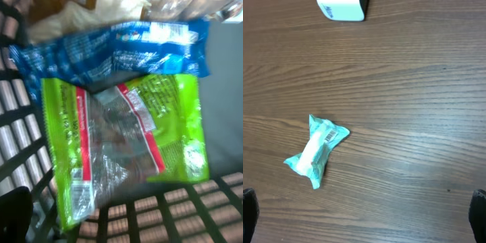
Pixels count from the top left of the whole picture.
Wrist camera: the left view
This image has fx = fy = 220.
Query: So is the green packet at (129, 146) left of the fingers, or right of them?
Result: left
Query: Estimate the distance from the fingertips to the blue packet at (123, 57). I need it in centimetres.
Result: 16 centimetres
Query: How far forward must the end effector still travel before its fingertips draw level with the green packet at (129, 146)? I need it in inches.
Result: 5 inches
